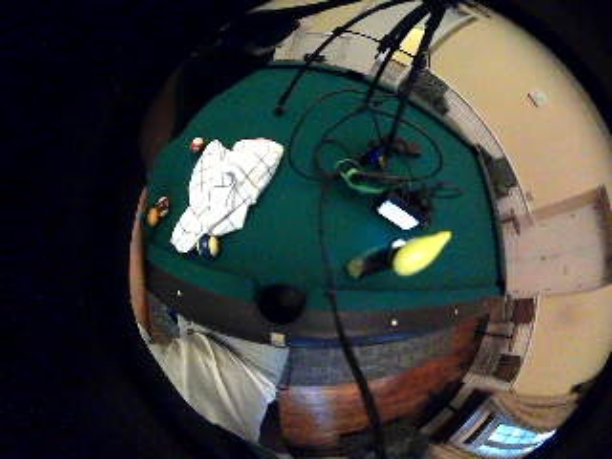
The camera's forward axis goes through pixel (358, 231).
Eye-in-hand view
which one is more distant point 278,284 or point 285,207 Point 285,207.
camera to point 354,329 distance pls
Report lengths in centimetres. 33.8 cm.
How far is point 461,259 from me, looking through this camera? Report lengths in centimetres. 55.6 cm.
For my depth test, please say which of point 226,261 and point 234,146 is the farther object. Point 234,146.
Camera distance of point 268,205? Report lengths in centimetres. 35.2 cm.
